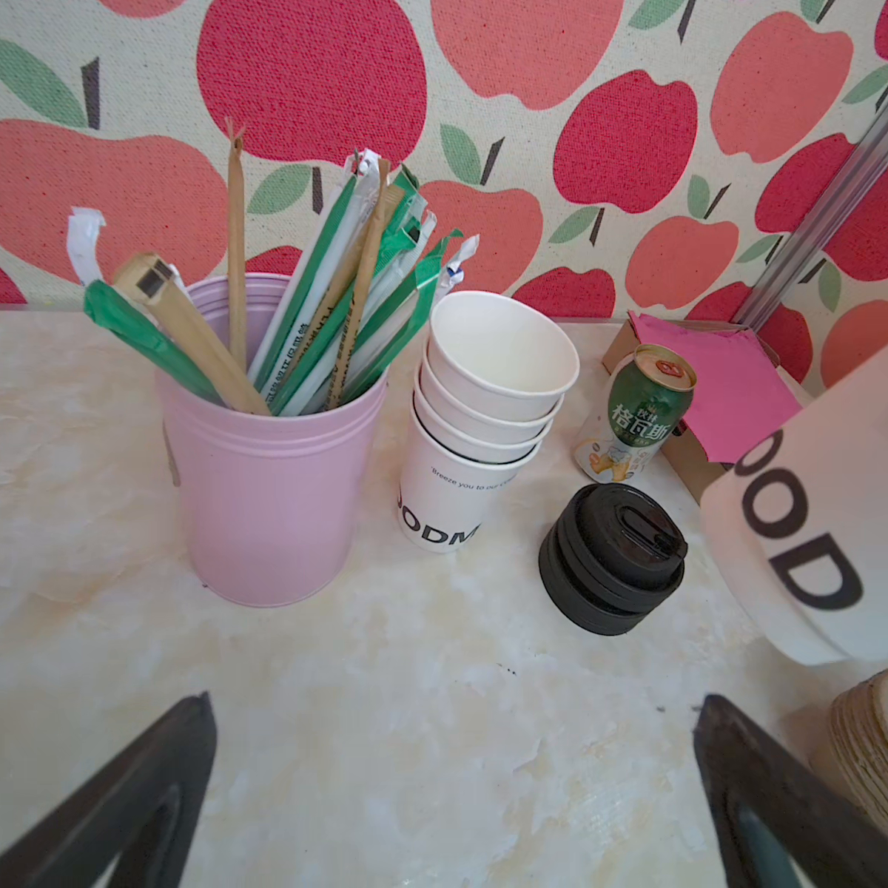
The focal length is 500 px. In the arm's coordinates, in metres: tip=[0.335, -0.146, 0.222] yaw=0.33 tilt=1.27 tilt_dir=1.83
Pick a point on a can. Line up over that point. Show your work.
Can: pixel (643, 408)
Going straight down, the gripper lands at: (340, 879)
Gap right in the image ≈ 0.191 m
Gap up in the image ≈ 0.264 m
Image right, in the arm's axes = (cos(yaw), sin(yaw)) = (cos(0.33), sin(0.33)) = (0.946, 0.324)
Image up, in the arm's axes = (-sin(yaw), cos(yaw)) = (-0.324, 0.946)
Move = gap right * image right + gap up * image up = 0.191 * (0.946, 0.324) + 0.264 * (-0.324, 0.946) = (0.095, 0.312) m
New position = tip + move = (0.335, -0.146) + (0.095, 0.312) = (0.430, 0.166) m
Length of the move = sqrt(0.095^2 + 0.312^2) = 0.326 m
Already lined up (within 0.02 m)? 0.326 >= 0.02, so no
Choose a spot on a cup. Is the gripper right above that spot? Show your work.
Cup: pixel (505, 362)
Going straight down, the gripper lands at: (340, 879)
Gap right in the image ≈ 0.049 m
Gap up in the image ≈ 0.199 m
Image right, in the arm's axes = (cos(yaw), sin(yaw)) = (cos(0.33), sin(0.33)) = (0.946, 0.324)
Image up, in the arm's axes = (-sin(yaw), cos(yaw)) = (-0.324, 0.946)
Move = gap right * image right + gap up * image up = 0.049 * (0.946, 0.324) + 0.199 * (-0.324, 0.946) = (-0.018, 0.204) m
New position = tip + move = (0.335, -0.146) + (-0.018, 0.204) = (0.317, 0.058) m
Length of the move = sqrt((-0.018)^2 + 0.204^2) = 0.205 m
Lined up (within 0.02 m)? 0.205 >= 0.02, so no
